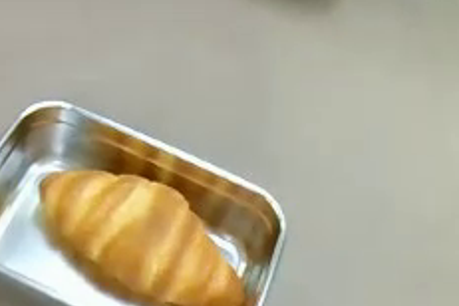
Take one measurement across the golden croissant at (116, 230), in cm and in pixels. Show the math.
True size ~ 13.0 cm
Edge pixels: (42, 206), (234, 270)
Apparent size = sqrt((234 - 42)**2 + (270 - 206)**2) = 202 px
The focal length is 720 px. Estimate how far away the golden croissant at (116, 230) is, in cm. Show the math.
Depth = focal length * true size / apparent size = 720 * 13.0 / 202 = 46.3 cm
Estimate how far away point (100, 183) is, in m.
0.45
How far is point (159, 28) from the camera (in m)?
0.58
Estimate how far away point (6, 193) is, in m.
0.46
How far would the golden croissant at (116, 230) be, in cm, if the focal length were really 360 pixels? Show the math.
Depth = focal length * true size / apparent size = 360 * 13.0 / 202 = 23.2 cm
